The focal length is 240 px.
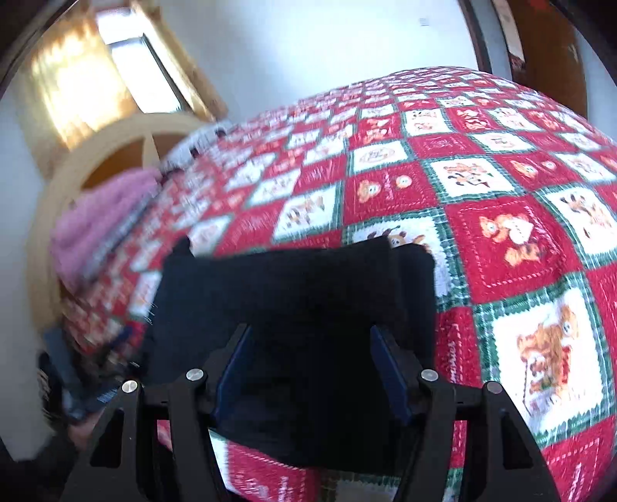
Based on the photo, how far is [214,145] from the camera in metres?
1.067

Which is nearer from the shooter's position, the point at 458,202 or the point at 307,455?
the point at 307,455

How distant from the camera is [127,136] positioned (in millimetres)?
918

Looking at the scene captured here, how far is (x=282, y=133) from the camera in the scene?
0.601m

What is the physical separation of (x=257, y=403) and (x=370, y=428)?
0.070 m

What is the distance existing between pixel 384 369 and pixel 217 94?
2.166m

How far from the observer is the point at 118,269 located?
0.462m

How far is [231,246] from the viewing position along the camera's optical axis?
11.47 inches

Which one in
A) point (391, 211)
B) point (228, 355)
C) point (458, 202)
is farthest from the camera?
point (391, 211)

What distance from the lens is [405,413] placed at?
2.32 inches

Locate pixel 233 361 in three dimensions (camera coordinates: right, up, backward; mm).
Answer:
(-30, -37, -83)

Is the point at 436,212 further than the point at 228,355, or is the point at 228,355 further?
the point at 436,212

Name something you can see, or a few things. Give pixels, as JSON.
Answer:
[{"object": "pants", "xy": [293, 294]}]

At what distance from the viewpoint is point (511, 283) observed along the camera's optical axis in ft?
0.357

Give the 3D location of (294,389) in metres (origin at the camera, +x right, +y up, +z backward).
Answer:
(-0.010, -0.072, -0.125)

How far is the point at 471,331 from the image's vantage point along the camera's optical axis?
10.9 cm

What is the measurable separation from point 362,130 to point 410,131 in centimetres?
10.3
